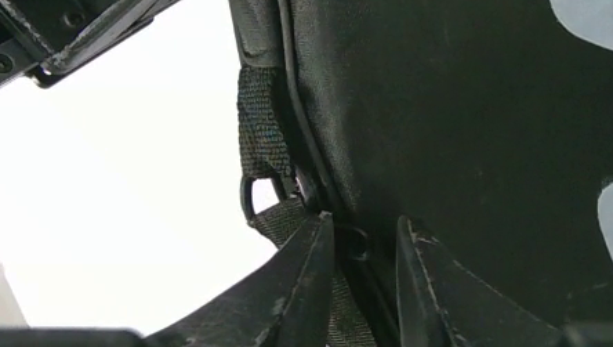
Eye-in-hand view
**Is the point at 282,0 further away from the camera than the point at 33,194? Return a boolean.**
false

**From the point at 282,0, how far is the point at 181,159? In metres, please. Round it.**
~0.55 m

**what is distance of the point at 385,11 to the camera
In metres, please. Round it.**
~0.14 m

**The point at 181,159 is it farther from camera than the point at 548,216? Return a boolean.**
true

